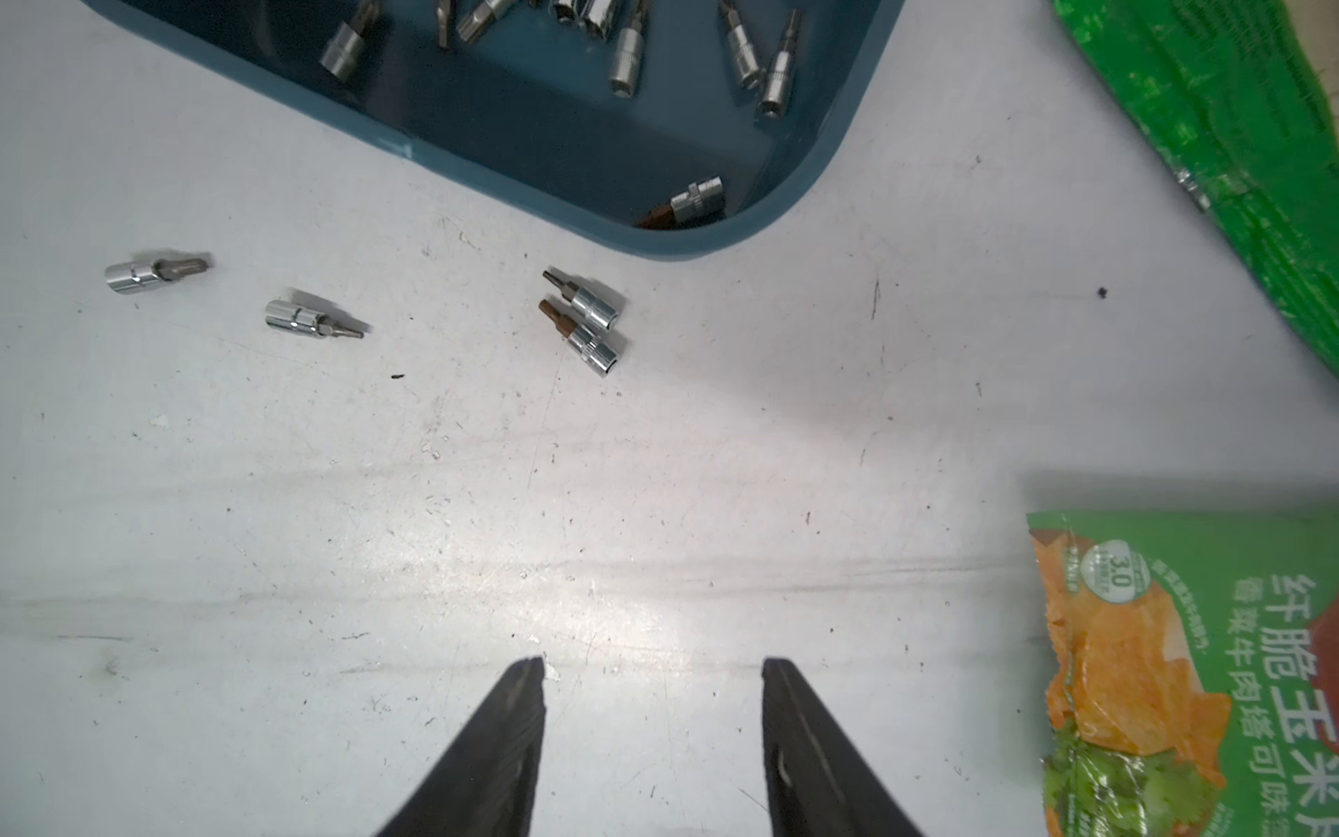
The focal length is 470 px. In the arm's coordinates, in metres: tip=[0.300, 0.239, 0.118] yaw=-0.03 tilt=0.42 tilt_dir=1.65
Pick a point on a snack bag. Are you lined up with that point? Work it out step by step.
Snack bag: at (1192, 608)
Where the gripper would land: (670, 536)
Gap right in the image ≈ 0.185 m
Gap up in the image ≈ -0.013 m
Image right, in the arm's axes = (cos(yaw), sin(yaw)) = (cos(-0.03), sin(-0.03)) = (1.000, -0.030)
Image up, in the arm's axes = (-sin(yaw), cos(yaw)) = (0.030, 1.000)
Move = gap right × image right + gap up × image up = 0.185 × (1.000, -0.030) + (-0.013) × (0.030, 1.000) = (0.185, -0.019) m
Target = tip + move = (0.300, 0.239) + (0.185, -0.019) = (0.485, 0.220) m
Length of the move = √(0.185² + (-0.019)²) = 0.186 m
Lined up (within 0.02 m)? 0.186 ≥ 0.02, so no
